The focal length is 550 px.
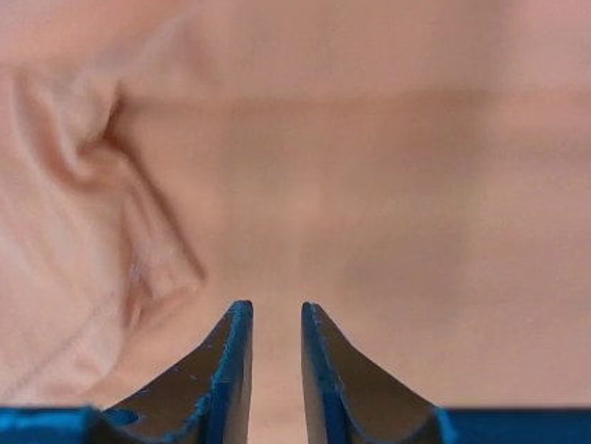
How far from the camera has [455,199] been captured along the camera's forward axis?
0.535 feet

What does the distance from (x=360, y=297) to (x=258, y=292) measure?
0.034 metres

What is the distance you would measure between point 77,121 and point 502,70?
0.427 feet

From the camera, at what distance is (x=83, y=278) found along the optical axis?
7.54 inches

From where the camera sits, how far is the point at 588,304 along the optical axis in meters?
0.163

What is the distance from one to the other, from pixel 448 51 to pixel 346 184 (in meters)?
0.047

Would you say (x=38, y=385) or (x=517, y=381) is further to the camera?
(x=38, y=385)

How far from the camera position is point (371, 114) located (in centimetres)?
16.2

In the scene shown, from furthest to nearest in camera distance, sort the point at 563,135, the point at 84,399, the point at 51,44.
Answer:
the point at 84,399 > the point at 51,44 > the point at 563,135

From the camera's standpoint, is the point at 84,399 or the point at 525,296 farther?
the point at 84,399

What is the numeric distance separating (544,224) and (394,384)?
9.2cm

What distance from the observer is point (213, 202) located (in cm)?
17.7

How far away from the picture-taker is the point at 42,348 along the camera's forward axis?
20.2 cm

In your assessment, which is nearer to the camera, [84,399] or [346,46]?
[346,46]

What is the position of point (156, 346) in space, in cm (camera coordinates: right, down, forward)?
(-5.0, 4.5, 19.3)

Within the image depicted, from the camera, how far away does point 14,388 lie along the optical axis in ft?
0.685

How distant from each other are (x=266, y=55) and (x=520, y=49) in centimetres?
7.0

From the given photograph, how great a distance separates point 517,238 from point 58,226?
0.150 metres

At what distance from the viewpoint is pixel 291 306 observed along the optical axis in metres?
0.180

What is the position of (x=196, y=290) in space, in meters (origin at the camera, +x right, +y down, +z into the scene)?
(-0.034, 0.023, 0.185)

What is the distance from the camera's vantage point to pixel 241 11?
0.162 metres

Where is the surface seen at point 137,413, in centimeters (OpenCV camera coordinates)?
(-2.2, 2.7, 7.5)

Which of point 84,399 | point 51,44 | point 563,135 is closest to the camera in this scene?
point 563,135
